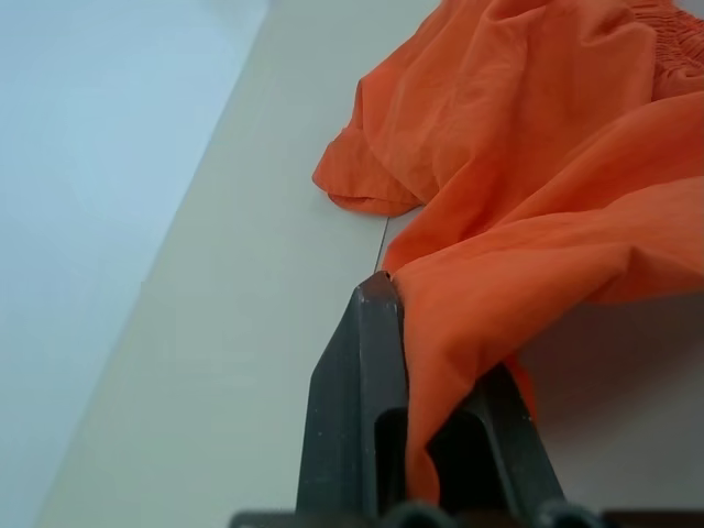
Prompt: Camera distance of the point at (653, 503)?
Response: Approximately 17.8 cm.

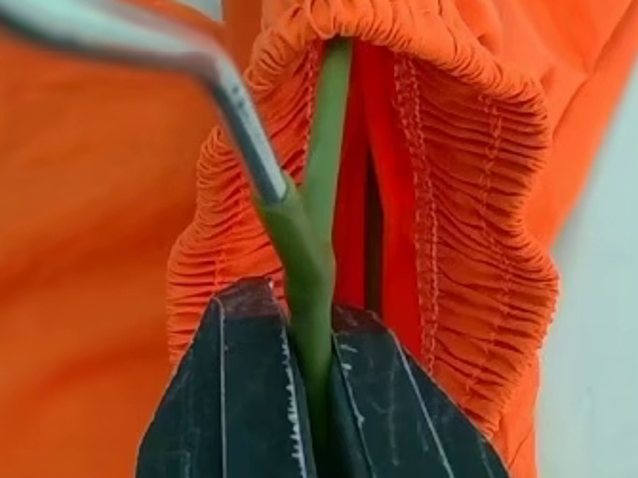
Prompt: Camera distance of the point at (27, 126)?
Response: Approximately 23.8 cm.

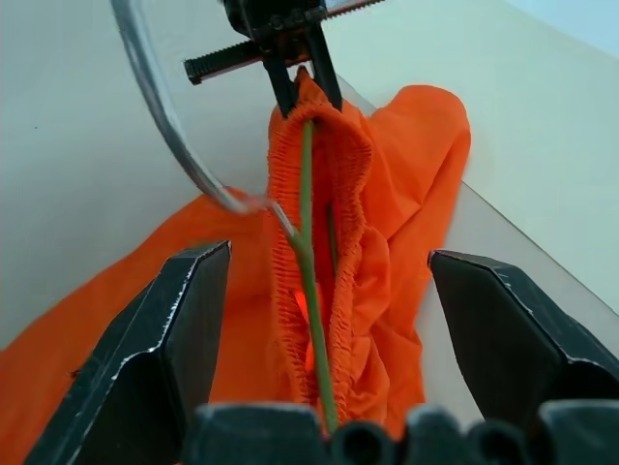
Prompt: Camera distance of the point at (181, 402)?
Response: Approximately 6.2 cm.

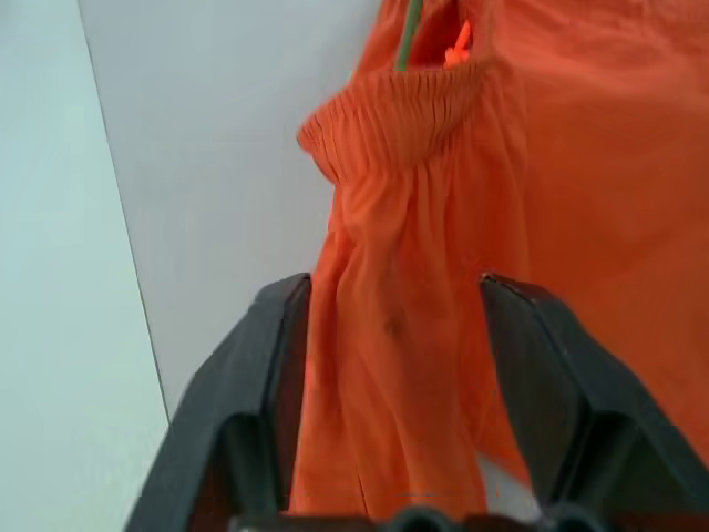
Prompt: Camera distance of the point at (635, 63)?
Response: Approximately 22.8 cm.

